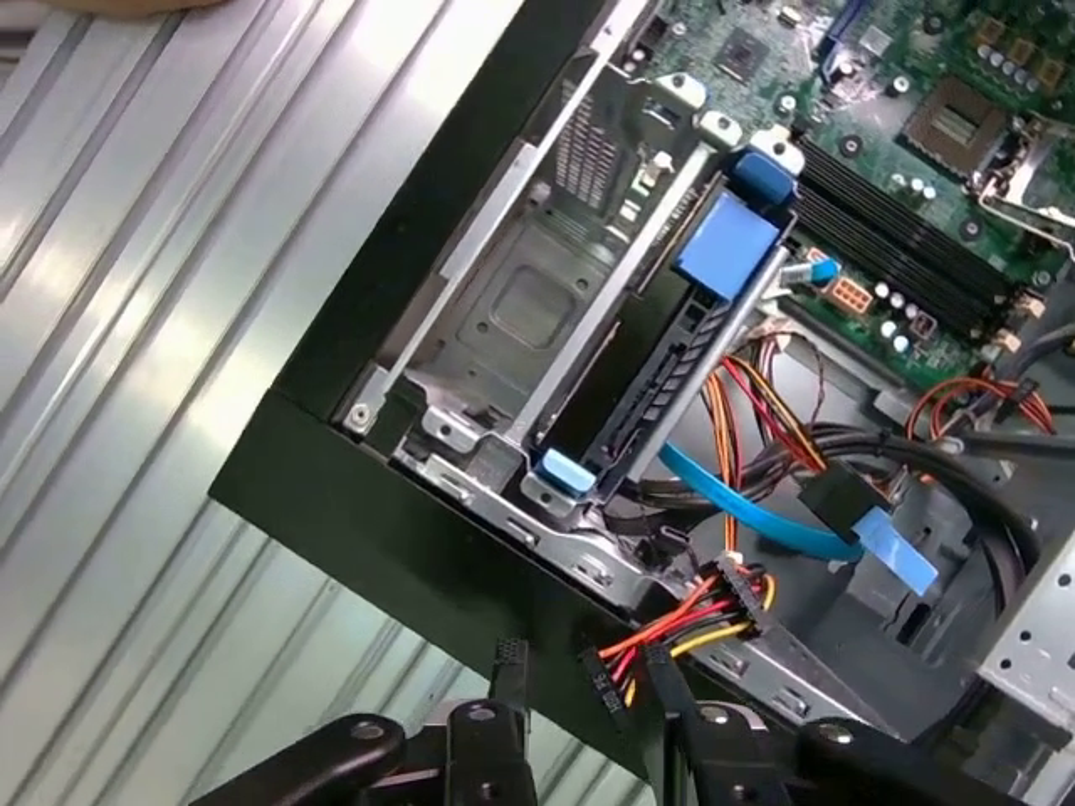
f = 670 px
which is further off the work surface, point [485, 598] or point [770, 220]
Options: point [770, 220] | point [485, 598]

point [485, 598]

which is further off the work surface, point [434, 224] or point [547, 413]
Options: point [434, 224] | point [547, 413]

point [434, 224]

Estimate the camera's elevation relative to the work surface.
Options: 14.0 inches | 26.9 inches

14.0 inches

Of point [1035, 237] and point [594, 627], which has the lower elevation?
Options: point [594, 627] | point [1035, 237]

point [1035, 237]

